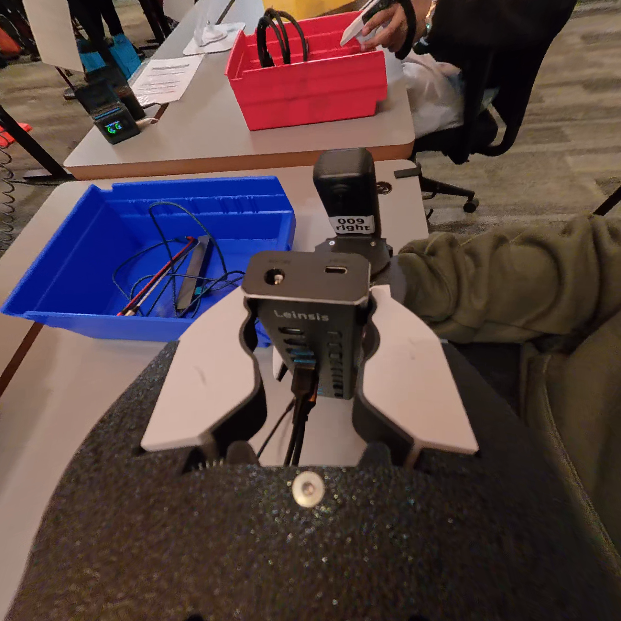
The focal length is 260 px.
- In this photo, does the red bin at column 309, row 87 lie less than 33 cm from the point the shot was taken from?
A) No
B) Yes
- A)
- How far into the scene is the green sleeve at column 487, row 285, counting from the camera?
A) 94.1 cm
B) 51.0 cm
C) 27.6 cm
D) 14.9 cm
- C)
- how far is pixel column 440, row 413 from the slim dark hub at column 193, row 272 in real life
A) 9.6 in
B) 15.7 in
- B)
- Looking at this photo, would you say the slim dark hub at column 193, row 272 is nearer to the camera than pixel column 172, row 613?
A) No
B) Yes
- A)
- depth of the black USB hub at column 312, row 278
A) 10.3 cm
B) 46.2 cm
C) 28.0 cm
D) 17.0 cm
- A)
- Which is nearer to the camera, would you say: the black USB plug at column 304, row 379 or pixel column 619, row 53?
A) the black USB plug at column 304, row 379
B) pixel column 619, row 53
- A)
